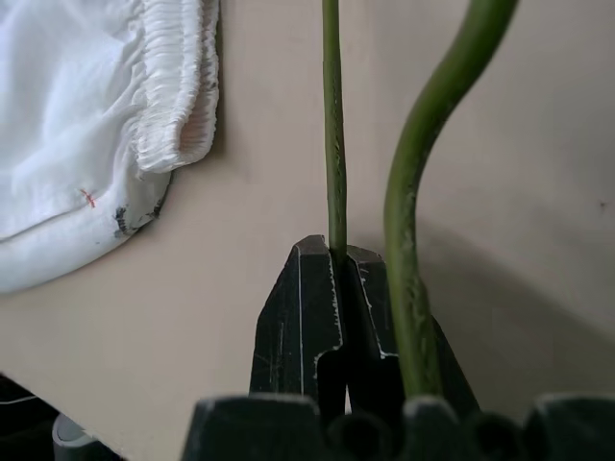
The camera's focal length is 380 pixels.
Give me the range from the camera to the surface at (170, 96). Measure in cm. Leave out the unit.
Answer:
14.0
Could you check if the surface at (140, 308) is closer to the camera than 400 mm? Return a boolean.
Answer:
True
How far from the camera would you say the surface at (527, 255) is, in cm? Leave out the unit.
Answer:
9.4
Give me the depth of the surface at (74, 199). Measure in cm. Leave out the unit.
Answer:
16.9
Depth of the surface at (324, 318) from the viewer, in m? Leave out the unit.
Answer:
0.062
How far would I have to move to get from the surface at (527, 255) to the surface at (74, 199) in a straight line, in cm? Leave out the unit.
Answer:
17.6
